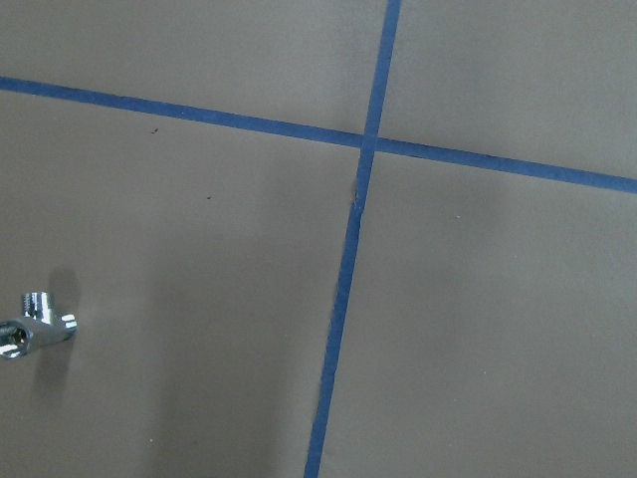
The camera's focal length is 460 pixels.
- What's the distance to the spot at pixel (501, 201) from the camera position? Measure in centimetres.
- Roughly 33.6 cm from the viewpoint.
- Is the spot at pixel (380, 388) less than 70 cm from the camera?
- Yes.
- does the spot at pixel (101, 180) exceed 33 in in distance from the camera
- No.
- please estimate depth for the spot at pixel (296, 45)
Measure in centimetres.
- I'd say 34.6 cm.
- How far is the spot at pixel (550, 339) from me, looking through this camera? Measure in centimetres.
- Estimated at 33.0 cm.
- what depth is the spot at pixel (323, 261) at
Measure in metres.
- Looks like 0.338 m.
